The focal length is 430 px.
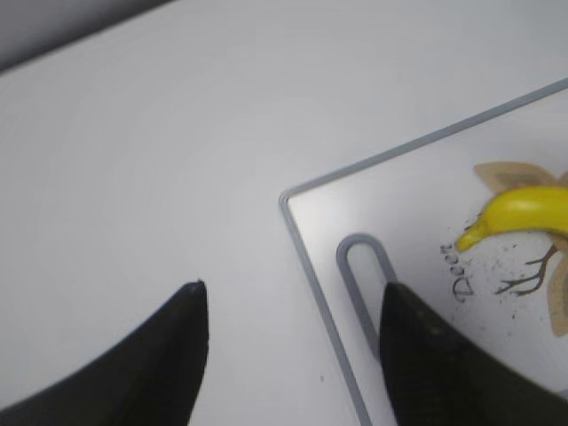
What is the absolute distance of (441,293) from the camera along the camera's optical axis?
13.56 inches

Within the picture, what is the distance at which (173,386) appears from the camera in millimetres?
90

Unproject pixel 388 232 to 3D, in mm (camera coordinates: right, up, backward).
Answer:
(84, -27, -358)

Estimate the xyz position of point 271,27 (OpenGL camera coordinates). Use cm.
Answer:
(-1.4, 16.2, -40.9)

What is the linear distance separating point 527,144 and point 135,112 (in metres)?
0.348

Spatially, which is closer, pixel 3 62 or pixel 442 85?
pixel 442 85

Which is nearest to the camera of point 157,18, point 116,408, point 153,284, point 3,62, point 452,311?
point 116,408

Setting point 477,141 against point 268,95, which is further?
point 268,95

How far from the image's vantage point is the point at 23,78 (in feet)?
1.491

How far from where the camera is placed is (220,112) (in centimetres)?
40.6

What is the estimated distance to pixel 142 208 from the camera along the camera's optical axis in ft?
1.338

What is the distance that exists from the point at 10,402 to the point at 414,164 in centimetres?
42.5

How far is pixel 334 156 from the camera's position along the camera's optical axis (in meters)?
0.379

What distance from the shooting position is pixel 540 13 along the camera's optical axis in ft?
1.187

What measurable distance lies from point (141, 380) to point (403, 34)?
37.7 cm

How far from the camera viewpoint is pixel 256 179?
39.0 centimetres

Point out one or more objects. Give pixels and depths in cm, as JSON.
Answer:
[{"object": "banana", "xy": [514, 214], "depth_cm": 31.7}]

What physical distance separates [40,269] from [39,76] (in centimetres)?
19.6
